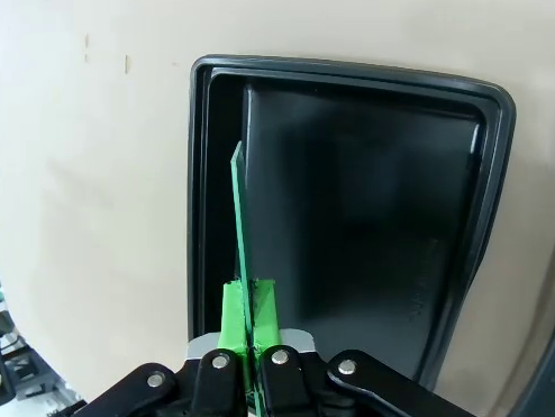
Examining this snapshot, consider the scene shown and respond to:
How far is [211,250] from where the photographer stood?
0.214 meters

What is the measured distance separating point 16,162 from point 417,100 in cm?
42.9

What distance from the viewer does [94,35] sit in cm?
26.9

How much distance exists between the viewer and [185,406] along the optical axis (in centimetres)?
9.2

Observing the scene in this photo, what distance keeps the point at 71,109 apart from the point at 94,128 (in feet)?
0.136

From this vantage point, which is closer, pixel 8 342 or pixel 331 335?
pixel 331 335

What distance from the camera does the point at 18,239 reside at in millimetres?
441

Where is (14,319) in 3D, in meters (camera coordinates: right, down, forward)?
(-0.426, 0.182, 0.549)

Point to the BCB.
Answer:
(240,219)

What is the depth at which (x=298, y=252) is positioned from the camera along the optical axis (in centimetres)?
20.9

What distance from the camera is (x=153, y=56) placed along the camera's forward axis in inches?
9.46

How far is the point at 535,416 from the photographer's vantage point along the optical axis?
0.509 ft

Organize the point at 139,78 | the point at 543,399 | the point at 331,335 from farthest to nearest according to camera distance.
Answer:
the point at 139,78, the point at 331,335, the point at 543,399

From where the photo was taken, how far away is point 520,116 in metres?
0.140

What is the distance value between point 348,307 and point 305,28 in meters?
0.139

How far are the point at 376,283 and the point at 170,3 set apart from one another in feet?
0.658

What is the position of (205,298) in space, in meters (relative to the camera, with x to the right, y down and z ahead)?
(-0.040, 0.050, 0.220)

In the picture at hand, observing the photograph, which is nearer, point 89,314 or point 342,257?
point 342,257
